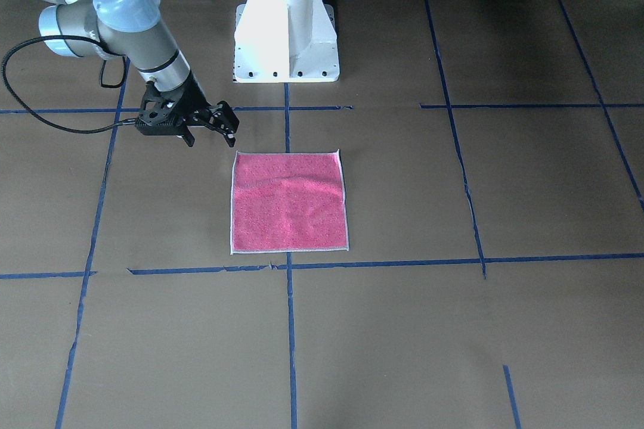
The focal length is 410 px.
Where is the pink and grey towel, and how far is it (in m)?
(281, 202), 0.887 m
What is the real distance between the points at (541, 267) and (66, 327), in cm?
94.4
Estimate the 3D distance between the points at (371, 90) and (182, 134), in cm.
48.4
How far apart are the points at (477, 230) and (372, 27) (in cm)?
62.6
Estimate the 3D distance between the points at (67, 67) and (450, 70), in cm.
96.4
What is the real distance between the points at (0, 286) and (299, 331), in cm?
58.2
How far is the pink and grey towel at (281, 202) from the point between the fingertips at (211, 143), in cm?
18.7
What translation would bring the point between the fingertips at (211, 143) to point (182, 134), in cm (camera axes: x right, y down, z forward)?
-5.0, -1.2, -3.2
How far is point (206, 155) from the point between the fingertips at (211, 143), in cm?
9.9
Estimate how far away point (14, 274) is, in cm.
80.9
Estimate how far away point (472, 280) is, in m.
0.84
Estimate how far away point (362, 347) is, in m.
0.78
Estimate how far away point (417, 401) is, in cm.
74.6
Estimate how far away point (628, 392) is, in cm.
76.1
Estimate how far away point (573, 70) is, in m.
1.09
